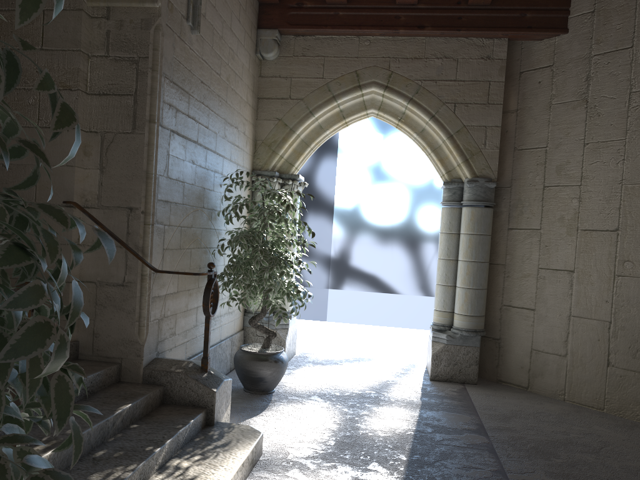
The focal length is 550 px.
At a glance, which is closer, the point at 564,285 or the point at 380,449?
the point at 380,449

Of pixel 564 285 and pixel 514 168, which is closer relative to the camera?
pixel 564 285

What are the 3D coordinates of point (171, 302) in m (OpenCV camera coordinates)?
(-0.90, 0.22, 3.34)

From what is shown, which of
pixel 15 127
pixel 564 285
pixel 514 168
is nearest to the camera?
pixel 15 127

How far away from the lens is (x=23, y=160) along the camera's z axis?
9.73 ft

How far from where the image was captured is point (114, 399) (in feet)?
8.84

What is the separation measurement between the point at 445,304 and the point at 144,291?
2828 millimetres

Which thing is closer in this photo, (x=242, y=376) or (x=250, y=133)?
(x=242, y=376)

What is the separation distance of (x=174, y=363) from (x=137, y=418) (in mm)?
448

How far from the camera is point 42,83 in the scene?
690mm

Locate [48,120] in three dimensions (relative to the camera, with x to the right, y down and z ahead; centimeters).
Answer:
(-144, -77, 294)

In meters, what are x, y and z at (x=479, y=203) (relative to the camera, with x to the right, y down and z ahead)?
(1.35, -0.53, 4.68)

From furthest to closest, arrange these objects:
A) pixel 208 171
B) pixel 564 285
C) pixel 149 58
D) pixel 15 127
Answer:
pixel 564 285
pixel 208 171
pixel 149 58
pixel 15 127

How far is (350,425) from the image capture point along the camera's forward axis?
3475 millimetres

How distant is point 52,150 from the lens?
9.64 feet

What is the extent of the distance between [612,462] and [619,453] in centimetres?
20

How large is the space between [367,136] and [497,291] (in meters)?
2.70

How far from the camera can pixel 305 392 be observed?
4153mm

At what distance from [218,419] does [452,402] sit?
1.92 meters

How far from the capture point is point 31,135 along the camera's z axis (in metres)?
2.95

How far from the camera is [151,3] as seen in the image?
2.87 m

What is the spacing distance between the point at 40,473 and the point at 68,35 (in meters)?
2.88

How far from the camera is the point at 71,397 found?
74 centimetres
